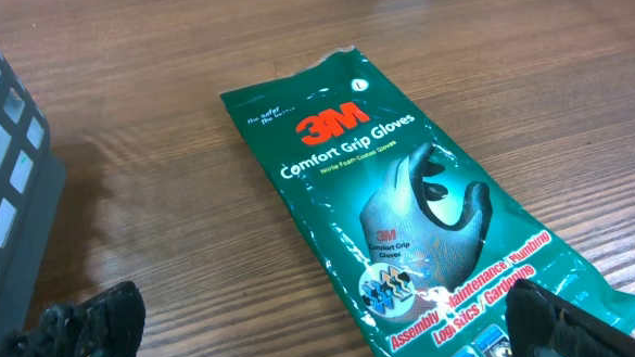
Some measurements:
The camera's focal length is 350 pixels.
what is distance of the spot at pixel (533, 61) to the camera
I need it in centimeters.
34.3cm
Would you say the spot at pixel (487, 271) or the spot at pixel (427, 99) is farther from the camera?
the spot at pixel (427, 99)
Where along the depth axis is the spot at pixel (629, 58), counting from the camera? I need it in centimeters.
34.0cm
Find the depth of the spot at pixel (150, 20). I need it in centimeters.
42.3cm
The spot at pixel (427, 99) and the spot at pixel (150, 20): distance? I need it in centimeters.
34.0cm
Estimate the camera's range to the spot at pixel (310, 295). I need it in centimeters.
21.5cm
